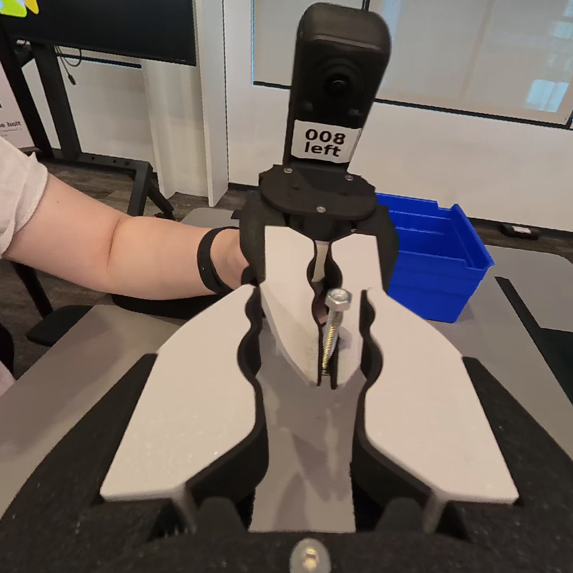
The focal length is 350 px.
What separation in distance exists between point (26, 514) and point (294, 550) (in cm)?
4.5

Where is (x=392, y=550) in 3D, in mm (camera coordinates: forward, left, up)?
(46, -15, -38)

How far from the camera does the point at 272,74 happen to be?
2.608m

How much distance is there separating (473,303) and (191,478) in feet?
1.797

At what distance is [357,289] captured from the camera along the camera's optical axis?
176 millimetres

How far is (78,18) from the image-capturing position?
1439mm

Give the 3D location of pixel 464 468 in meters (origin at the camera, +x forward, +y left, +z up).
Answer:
(0.060, -0.033, -0.034)

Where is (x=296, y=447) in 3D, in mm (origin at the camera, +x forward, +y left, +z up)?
(304, -10, -146)

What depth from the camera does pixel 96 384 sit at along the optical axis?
35.7 centimetres

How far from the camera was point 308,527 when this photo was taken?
9.78 inches

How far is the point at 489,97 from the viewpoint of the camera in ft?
8.135

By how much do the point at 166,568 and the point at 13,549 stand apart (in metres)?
0.026

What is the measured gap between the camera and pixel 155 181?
9.615ft

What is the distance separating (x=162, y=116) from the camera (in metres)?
2.583

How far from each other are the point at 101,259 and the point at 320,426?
301 mm

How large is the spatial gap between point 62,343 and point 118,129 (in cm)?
297.4

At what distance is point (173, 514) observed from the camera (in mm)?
59

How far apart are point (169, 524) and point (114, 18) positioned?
178.1 cm
